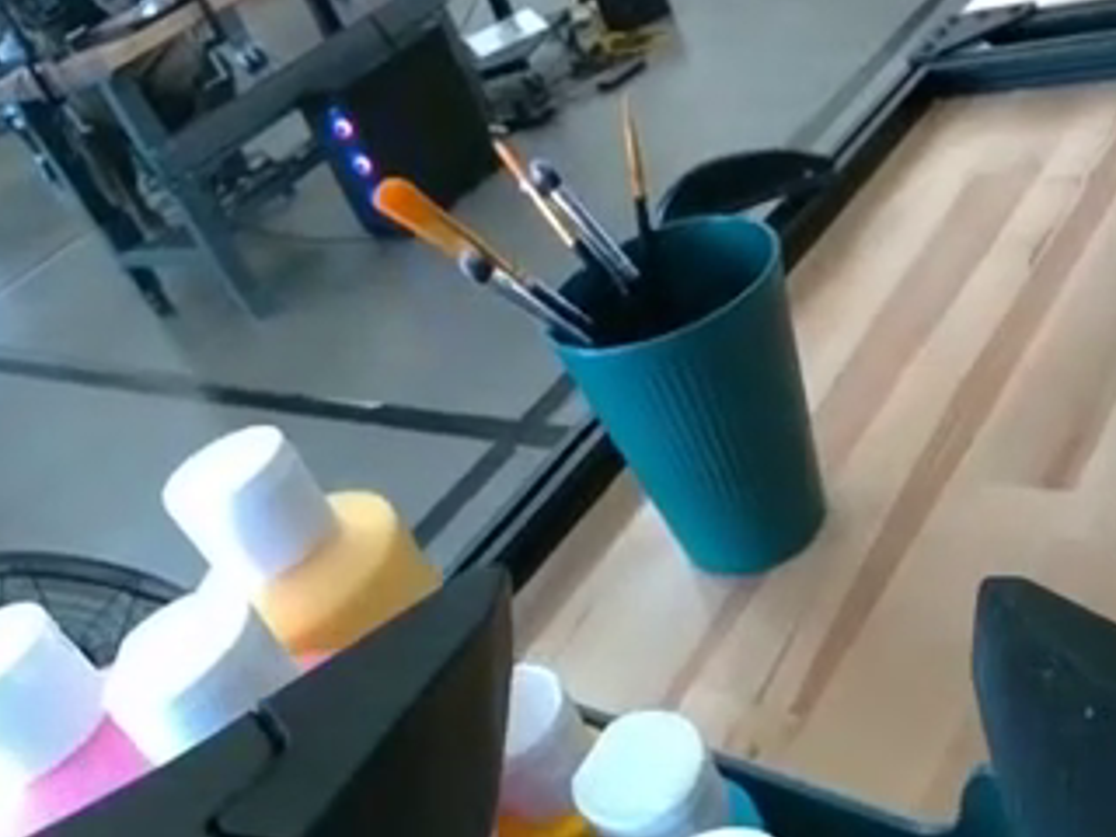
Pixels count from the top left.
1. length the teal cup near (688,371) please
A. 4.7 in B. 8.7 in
A
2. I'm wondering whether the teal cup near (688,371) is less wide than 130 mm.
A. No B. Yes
B
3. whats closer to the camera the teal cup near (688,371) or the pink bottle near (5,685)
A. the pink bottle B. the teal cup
A
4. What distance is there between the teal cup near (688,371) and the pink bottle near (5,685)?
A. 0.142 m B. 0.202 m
B
